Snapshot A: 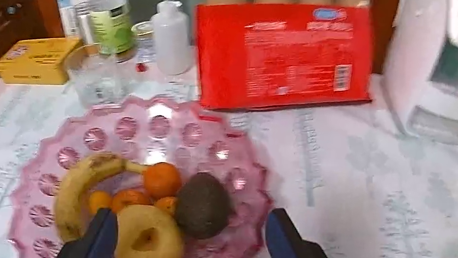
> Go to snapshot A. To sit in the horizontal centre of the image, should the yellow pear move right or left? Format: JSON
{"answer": "right"}
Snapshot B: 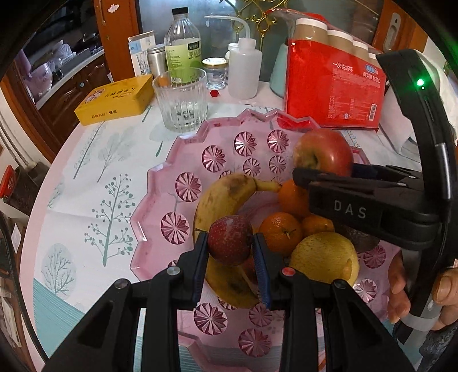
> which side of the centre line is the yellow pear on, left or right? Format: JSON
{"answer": "right"}
